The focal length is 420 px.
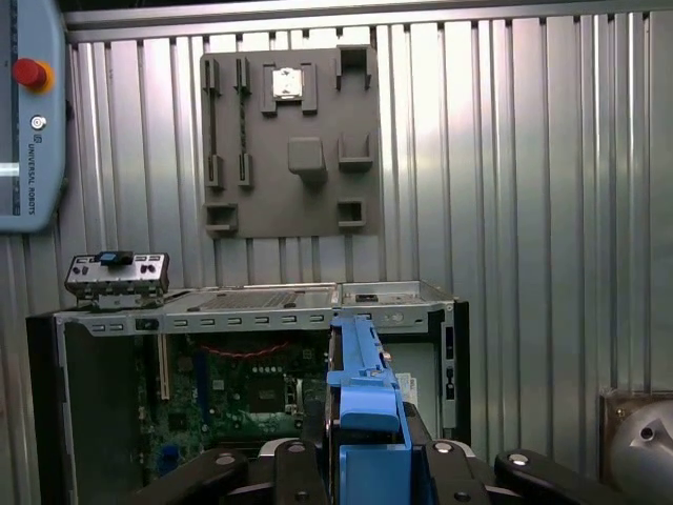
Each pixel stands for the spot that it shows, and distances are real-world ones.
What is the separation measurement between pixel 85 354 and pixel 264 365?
188 mm

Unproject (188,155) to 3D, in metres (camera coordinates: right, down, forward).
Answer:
(-0.178, -0.124, 0.499)

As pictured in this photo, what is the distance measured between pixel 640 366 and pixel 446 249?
280mm

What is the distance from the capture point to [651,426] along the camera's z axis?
18.54 inches

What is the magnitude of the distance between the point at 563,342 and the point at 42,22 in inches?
27.90

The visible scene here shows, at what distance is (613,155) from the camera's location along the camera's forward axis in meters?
0.491

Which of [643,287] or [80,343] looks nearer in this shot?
[80,343]

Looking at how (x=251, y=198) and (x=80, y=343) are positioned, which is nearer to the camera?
(x=80, y=343)

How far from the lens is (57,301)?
0.512 m

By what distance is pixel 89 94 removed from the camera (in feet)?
1.631

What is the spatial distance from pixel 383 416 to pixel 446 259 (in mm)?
402

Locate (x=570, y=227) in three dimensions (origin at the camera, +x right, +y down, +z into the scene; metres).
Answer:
(0.281, -0.036, 0.496)

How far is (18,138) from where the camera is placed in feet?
1.534

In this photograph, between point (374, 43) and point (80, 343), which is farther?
point (374, 43)

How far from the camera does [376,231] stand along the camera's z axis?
1.632 feet

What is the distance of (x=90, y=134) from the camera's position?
0.500 metres

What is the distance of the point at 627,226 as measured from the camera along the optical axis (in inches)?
19.48

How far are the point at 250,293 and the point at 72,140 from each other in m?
0.302

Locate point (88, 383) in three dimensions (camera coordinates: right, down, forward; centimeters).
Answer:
(-22.8, 11.5, 37.9)

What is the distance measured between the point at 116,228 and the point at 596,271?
0.586 meters

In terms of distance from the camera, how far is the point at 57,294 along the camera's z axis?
511 mm
